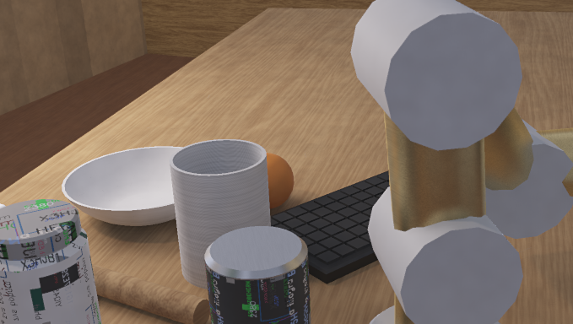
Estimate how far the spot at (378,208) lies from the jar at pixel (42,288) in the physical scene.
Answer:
9.3 inches
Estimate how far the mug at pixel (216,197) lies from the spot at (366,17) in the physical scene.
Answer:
9.3 inches
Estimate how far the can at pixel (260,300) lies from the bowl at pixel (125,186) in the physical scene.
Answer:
16.9 inches
